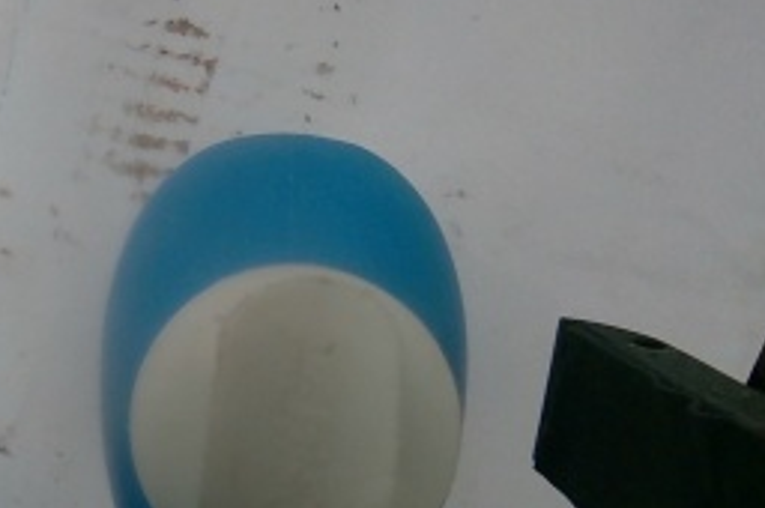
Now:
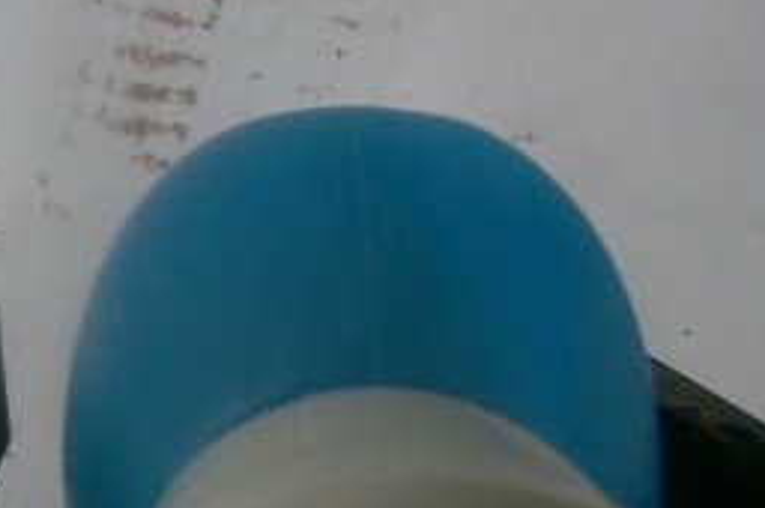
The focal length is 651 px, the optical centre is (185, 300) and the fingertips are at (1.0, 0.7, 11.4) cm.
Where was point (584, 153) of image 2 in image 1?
[504, 210]
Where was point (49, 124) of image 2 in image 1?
[62, 163]
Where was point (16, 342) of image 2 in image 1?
[18, 350]
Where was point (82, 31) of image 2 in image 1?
[96, 89]
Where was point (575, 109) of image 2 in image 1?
[496, 173]
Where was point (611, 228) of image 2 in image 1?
[524, 271]
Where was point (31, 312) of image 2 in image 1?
[36, 324]
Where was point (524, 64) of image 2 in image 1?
[456, 135]
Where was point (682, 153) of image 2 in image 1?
[582, 213]
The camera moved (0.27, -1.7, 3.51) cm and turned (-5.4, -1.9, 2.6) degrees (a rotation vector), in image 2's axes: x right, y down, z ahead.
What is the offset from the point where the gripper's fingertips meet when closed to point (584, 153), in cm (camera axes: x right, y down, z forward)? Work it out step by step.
In image 1: (504, 210)
Lens distortion: small
Without the rotation = (504, 210) rotated by (5.4, 1.9, -2.6) degrees = (532, 129)
Shift in x = 532 - 584 = -52 px
Pixels from centre = 532 - 185 = 347 px
Depth = (focal length × move right - pixels from centre × move ahead) / shift = (651 × 0.27 - 347 × 3.51) / (-52) = (175.77 - 1217.97) / (-52) = -1042.2 / (-52) = 20.0 cm
Right of the camera = (x - centre x) × depth / focal length = (584 - 185) × 20.0 / 651 = 12.3 cm
Down from the camera = (y - centre y) × depth / focal length = (153 - 300) × 20.0 / 651 = -4.5 cm
Offset = (right, down, depth) - fingertips = (12.3, -4.5, 20.0) - (1.0, 0.7, 11.4) = (11.3, -5.2, 8.6) cm
Between the fingers? no
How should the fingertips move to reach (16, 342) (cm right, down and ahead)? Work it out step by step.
In image 1: (18, 350)
Lens distortion: small
Without the rotation = (18, 350) rotated by (5.4, 1.9, -2.6) degrees = (42, 295)
Shift in y = 295 - 342 = -47 px
Pixels from centre = 295 - 300 = -5 px
Depth = (focal length × move down - pixels from centre × move ahead) / shift = (651 × (-1.7) - (-5) × 3.51) / (-47) = (-1106.7 - (-17.55)) / (-47) = -1089.15 / (-47) = 23.2 cm
Right of the camera = (x - centre x) × depth / focal length = (16 - 185) × 23.2 / 651 = -6.0 cm
Down from the camera = (y - centre y) × depth / focal length = (342 - 300) × 23.2 / 651 = 1.5 cm
Offset = (right, down, depth) - fingertips = (-6.0, 1.5, 23.2) - (1.0, 0.7, 11.4) = (-7.0, 0.8, 11.8) cm
Between the fingers? no
